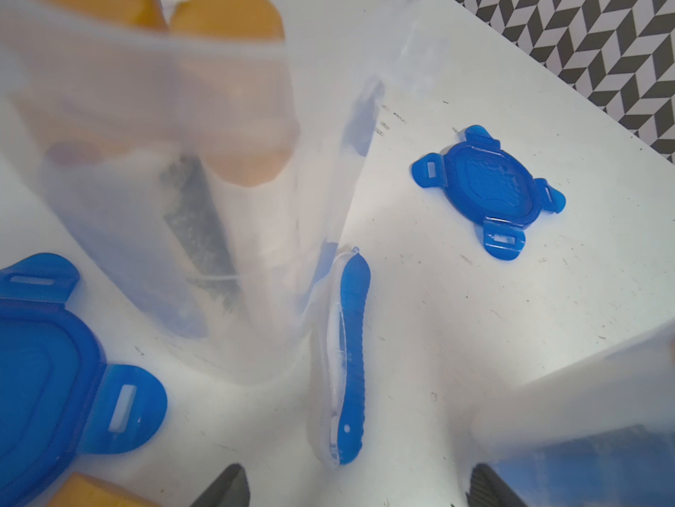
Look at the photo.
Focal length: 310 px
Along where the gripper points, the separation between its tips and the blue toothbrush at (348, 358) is 6.8 centimeters.
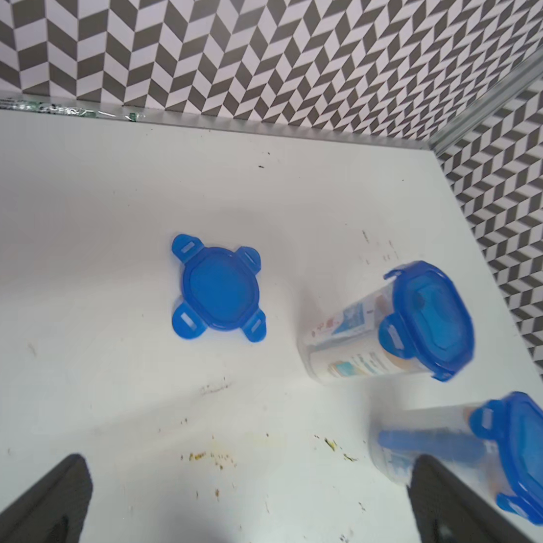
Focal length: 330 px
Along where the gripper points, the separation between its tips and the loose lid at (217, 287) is 24.0 centimeters.
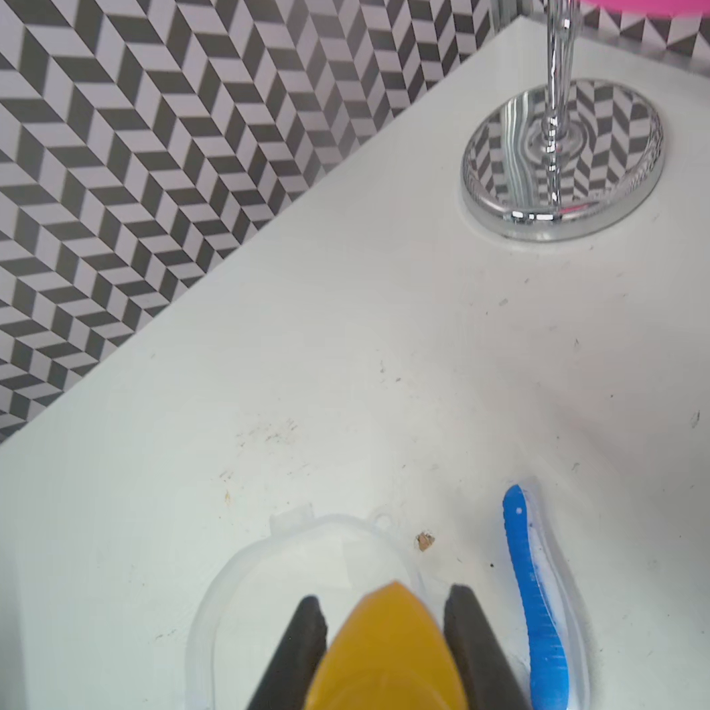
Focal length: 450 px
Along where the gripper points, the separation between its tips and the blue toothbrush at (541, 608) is 8.8 centimeters.
